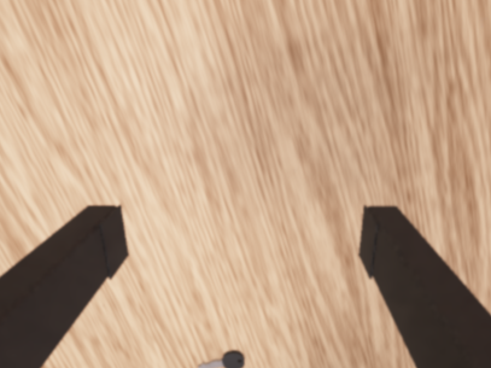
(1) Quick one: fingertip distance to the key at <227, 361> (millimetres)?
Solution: 223
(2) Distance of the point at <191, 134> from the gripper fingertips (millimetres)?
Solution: 117
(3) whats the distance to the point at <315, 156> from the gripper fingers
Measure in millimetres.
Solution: 115
